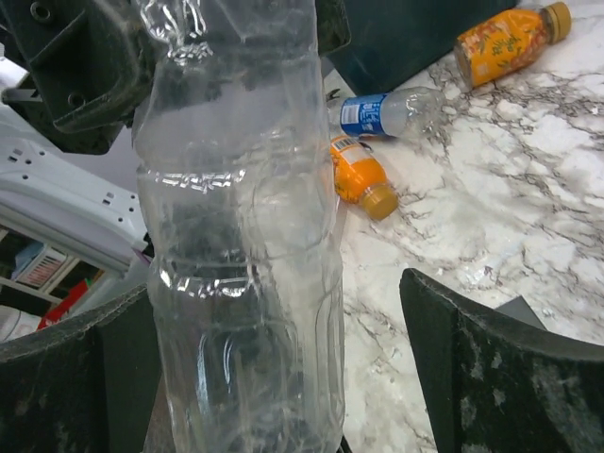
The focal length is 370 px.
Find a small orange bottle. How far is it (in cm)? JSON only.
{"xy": [361, 181], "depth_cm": 44.4}
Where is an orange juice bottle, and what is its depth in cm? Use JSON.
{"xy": [506, 42], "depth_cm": 42.0}
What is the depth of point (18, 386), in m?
0.066
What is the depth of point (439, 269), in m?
0.382
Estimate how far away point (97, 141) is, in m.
0.275
